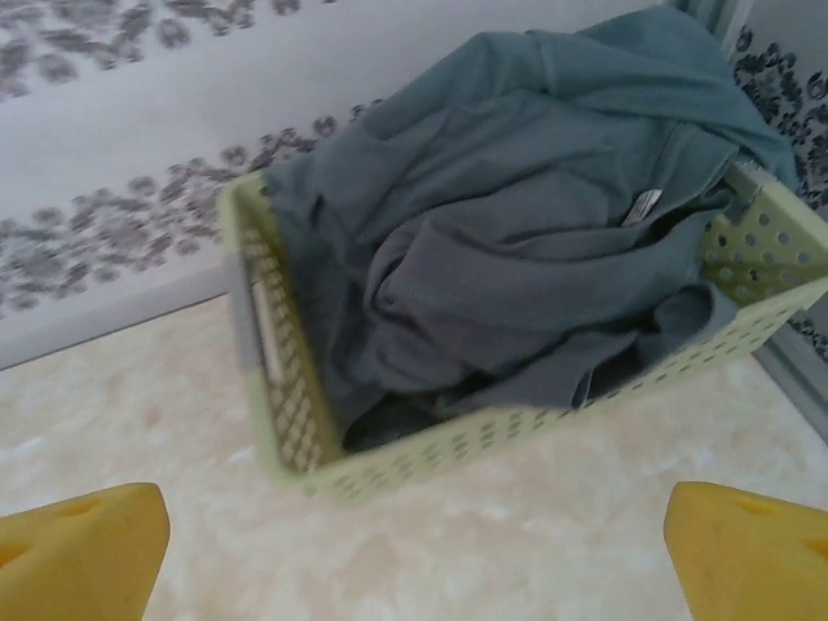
Looking at the gripper, you'd find the inside-out t-shirt seen at column 518, row 247 off to the right in this shot.
Since the inside-out t-shirt seen at column 518, row 247 won't move, the small white label seen at column 643, row 203 must go to the left in the image to meet it.
The pale green perforated basket seen at column 291, row 414 sits, compared with the inside-out t-shirt seen at column 518, row 247, to the left in the photo.
the on-screen vertical direction for getting the small white label seen at column 643, row 203 to the pale green perforated basket seen at column 291, row 414 is down
In image terms, the vertical direction the inside-out t-shirt seen at column 518, row 247 must move to reach the pale green perforated basket seen at column 291, row 414 is down.
